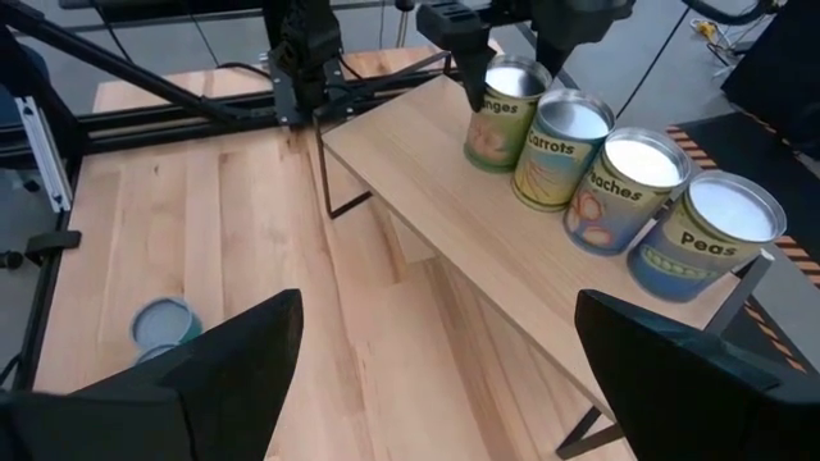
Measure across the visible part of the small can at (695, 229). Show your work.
Physical size ≈ 6.3 cm
Edge pixels: (672, 206), (733, 267)
Size in the image = √((733 - 672)² + (267 - 206)²) = 86 px
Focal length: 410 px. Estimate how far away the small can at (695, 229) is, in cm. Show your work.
Distance from the camera = focal length × physical size / size in the image = 410 × 6.3 / 86 = 30.0 cm
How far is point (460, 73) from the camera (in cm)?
37.9
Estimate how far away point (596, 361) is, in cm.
9.7
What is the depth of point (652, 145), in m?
0.349
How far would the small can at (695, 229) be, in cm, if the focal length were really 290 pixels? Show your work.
Distance from the camera = focal length × physical size / size in the image = 290 × 6.3 / 86 = 21.2 cm
